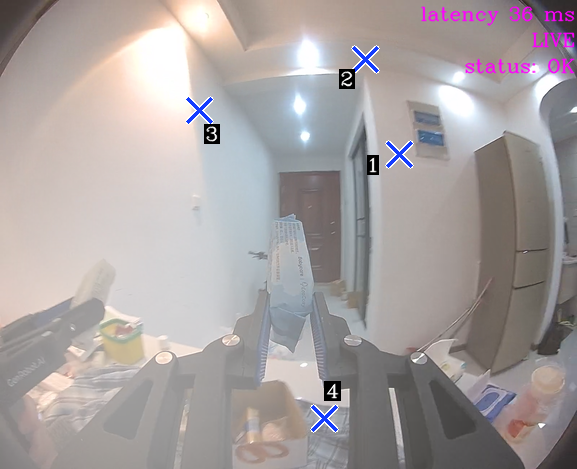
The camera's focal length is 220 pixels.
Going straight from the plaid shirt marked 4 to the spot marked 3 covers 1.75 m.
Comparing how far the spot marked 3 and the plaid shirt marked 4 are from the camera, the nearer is the plaid shirt marked 4.
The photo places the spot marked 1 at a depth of 1.40 m.
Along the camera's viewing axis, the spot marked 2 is 1.28 m out.
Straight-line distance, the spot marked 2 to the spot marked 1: 0.88 m.
